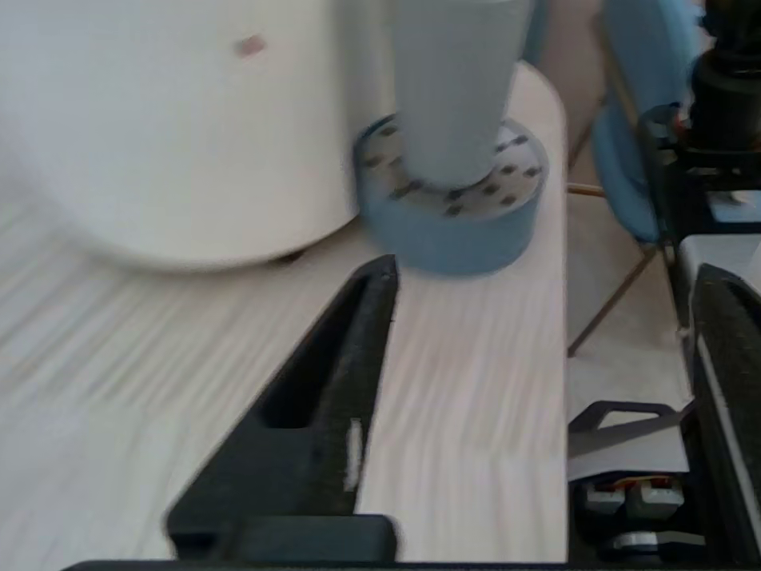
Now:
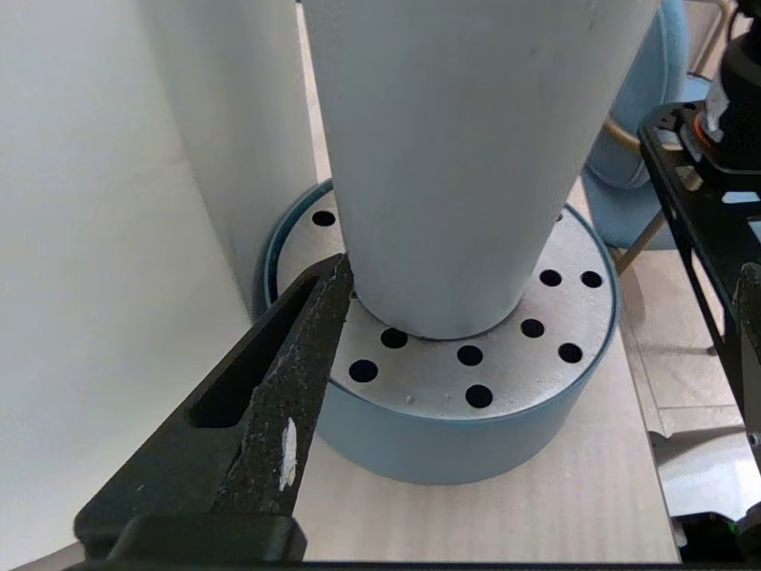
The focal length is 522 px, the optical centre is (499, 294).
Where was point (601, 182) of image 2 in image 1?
[630, 186]
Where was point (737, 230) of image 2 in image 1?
[689, 199]
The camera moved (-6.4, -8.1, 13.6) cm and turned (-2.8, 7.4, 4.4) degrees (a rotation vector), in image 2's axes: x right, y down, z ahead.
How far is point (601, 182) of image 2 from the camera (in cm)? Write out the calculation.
Same point in image 1: (630, 186)
Lens distortion: small
Without the rotation = (630, 186) rotated by (2.8, -7.4, -4.4) degrees = (552, 155)
Shift in x = 552 - 601 = -49 px
Pixels from centre = 552 - 499 = 53 px
Depth = (focal length * move right - pixels from centre * move ahead) / shift = (522 * (-6.4) - 53 * 13.6) / (-49) = (-3340.8 - 720.8) / (-49) = -4061.6 / (-49) = 82.9 cm
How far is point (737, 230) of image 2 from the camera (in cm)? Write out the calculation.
Same point in image 1: (689, 199)
Lens distortion: small
Without the rotation = (689, 199) rotated by (2.8, -7.4, -4.4) degrees = (609, 165)
Shift in x = 609 - 737 = -128 px
Pixels from centre = 609 - 499 = 110 px
Depth = (focal length * move right - pixels from centre * move ahead) / shift = (522 * (-6.4) - 110 * 13.6) / (-128) = (-3340.8 - 1496) / (-128) = -4836.8 / (-128) = 37.8 cm
